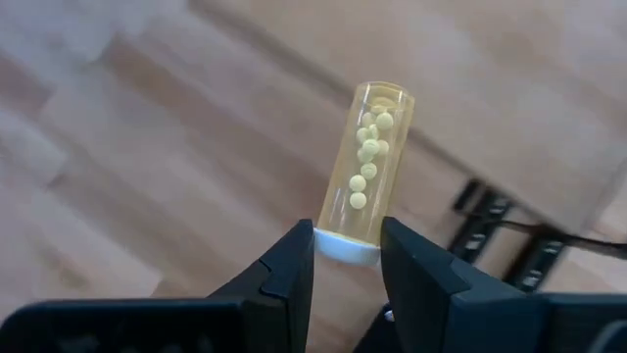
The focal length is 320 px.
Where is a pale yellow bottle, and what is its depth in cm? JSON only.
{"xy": [382, 108], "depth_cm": 12.3}
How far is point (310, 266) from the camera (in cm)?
8.8
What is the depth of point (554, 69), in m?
0.280
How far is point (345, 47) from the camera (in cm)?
29.5
